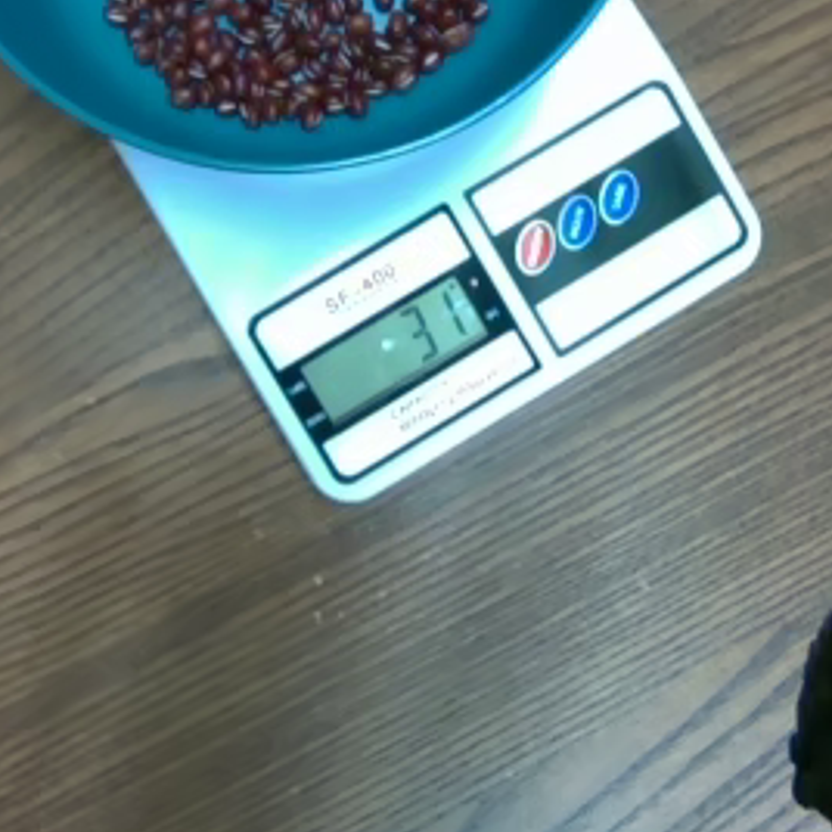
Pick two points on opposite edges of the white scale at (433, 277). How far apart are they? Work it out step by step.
Real size ~ 15.1 cm
Edges: (227, 333), (675, 73)
Size in the image = sqrt((675 - 227)**2 + (333 - 73)**2) = 518 px
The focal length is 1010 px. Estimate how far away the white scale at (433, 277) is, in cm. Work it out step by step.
Distance = focal length * real size / size in the image = 1010 * 15.1 / 518 = 29.4 cm
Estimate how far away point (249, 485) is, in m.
0.306
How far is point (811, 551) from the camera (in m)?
0.303
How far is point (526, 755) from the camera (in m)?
0.299
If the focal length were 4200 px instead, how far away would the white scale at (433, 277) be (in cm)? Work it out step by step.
Distance = focal length * real size / size in the image = 4200 * 15.1 / 518 = 122.4 cm
